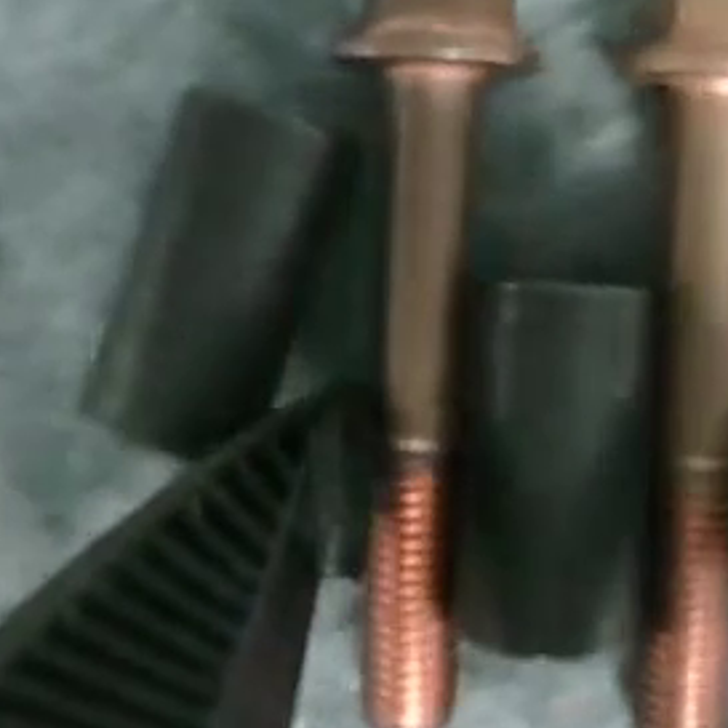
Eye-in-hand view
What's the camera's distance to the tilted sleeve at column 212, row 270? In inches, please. The camera is 4.4 inches from the tilted sleeve at column 212, row 270.
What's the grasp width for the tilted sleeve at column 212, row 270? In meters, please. I'd say 0.018 meters.
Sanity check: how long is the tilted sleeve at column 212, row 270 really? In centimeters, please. It comes to about 3.3 centimeters.
